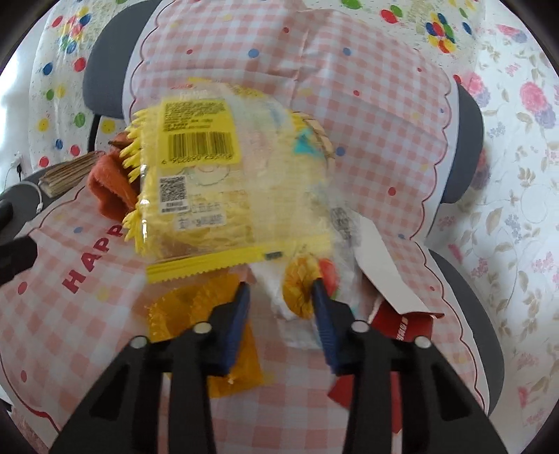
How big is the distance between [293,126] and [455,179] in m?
0.349

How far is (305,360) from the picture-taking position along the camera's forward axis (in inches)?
4.97

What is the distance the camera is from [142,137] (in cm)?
9.9

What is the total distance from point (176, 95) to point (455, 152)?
425 millimetres

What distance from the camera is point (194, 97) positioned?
5.05 inches

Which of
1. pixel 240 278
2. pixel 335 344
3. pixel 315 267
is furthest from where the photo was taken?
pixel 240 278

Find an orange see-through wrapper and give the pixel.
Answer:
(196, 314)

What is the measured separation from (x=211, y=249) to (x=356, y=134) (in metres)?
0.271

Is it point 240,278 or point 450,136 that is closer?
point 240,278

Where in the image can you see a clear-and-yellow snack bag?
(199, 188)

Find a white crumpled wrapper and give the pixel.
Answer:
(280,300)

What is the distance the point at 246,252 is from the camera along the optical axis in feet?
0.359

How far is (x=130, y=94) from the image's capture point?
0.761 feet

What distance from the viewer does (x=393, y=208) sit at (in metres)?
0.330

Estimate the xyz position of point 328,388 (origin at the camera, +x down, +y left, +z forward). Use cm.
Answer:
(10.1, -3.2, 11.3)

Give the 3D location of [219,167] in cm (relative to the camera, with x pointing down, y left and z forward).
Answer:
(-3.7, 3.2, 11.0)

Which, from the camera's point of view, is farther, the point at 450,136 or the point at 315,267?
the point at 450,136

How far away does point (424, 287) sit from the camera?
0.787 feet

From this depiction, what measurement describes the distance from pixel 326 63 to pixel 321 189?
0.221 metres

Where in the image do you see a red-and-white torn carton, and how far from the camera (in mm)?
(402, 321), 166 mm

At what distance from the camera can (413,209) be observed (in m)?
0.326
